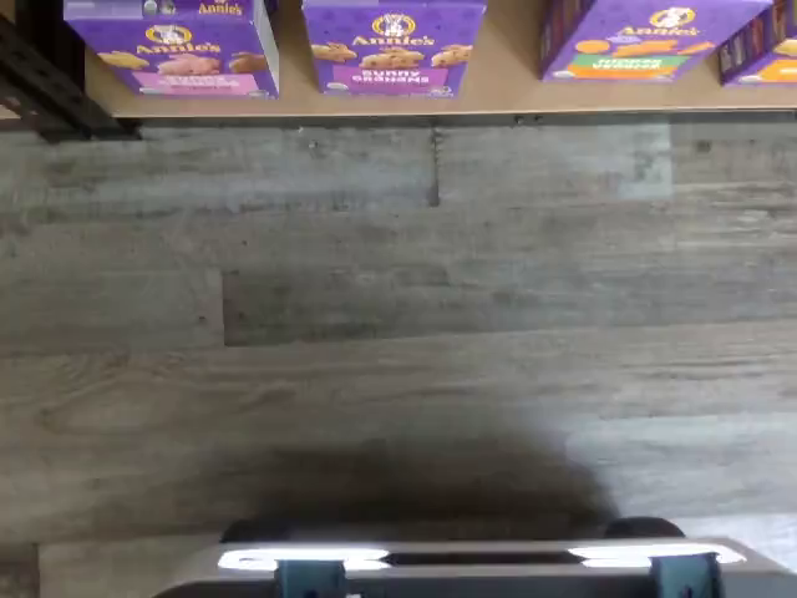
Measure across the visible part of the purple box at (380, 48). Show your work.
Actual size ~ 13.6 cm
Opposite edges: (311, 48), (472, 48)
Size in pixels = 472 - 311 = 161 px
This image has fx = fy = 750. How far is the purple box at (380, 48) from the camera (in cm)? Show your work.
Distance = focal length * actual size / size in pixels = 750 * 13.6 / 161 = 63.4 cm
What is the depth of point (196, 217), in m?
0.818
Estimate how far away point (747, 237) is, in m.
0.846
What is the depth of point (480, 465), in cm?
81.3
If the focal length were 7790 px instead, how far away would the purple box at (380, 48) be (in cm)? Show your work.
Distance = focal length * actual size / size in pixels = 7790 * 13.6 / 161 = 658.0 cm
